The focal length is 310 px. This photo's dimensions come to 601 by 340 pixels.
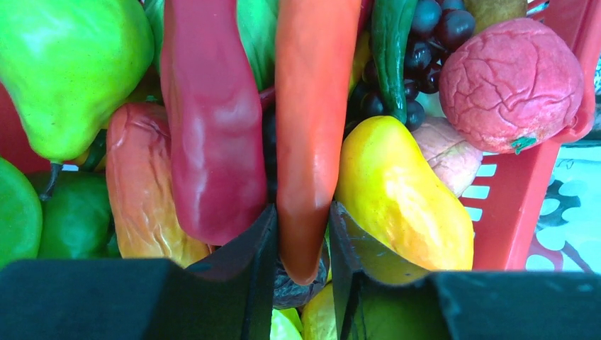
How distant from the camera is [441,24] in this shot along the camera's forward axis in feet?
0.592

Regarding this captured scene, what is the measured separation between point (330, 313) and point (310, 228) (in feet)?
0.263

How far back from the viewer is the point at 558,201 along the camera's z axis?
1.251 ft

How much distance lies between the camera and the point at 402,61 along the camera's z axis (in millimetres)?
172

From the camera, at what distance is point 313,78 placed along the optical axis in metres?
0.129

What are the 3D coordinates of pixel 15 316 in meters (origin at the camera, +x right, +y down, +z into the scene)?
(-0.029, 0.015, 0.030)

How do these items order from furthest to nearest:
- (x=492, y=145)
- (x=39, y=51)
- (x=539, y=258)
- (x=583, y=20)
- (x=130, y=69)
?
(x=539, y=258) > (x=583, y=20) > (x=492, y=145) > (x=130, y=69) > (x=39, y=51)

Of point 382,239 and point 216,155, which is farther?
point 382,239

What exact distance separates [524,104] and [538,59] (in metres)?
0.023

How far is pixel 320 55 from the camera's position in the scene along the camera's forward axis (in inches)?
5.01

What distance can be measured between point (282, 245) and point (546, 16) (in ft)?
0.776

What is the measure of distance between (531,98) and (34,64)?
21.6cm

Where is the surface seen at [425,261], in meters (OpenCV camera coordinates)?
(0.059, 0.045, 0.150)

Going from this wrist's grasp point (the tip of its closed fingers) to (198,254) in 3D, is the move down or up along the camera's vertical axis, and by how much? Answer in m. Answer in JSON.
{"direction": "down", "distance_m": 0.024}

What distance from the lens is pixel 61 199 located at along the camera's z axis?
0.510 ft

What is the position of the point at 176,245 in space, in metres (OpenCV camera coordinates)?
(-0.064, 0.037, 0.150)

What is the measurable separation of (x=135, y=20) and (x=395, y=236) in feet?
0.523

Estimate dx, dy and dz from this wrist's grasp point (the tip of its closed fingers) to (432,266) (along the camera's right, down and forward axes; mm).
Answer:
(63, 29, 2)

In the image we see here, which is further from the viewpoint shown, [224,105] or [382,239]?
[382,239]

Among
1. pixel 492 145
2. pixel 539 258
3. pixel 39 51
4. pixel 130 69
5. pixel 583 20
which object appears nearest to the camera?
pixel 39 51

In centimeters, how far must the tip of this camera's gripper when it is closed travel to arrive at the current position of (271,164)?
2.8

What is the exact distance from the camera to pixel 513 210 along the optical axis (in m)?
0.177

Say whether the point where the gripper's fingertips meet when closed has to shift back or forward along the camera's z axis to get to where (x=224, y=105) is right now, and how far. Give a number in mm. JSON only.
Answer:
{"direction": "back", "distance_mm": 24}

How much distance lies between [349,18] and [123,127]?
0.118 m

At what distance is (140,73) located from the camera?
0.152 meters

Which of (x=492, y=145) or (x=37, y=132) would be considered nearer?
(x=37, y=132)

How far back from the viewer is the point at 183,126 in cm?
12.4
